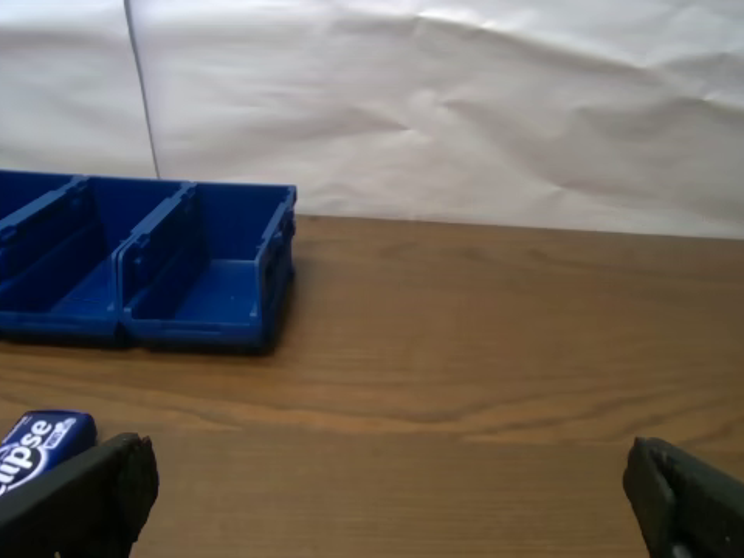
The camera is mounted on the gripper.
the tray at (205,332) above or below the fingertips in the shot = above
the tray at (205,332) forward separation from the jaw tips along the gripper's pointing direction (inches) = 8.7
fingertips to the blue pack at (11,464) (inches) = 10.1
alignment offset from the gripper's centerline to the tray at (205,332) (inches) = left by 5.4, down by 4.9
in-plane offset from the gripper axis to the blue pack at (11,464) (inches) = left by 7.8, down by 5.0
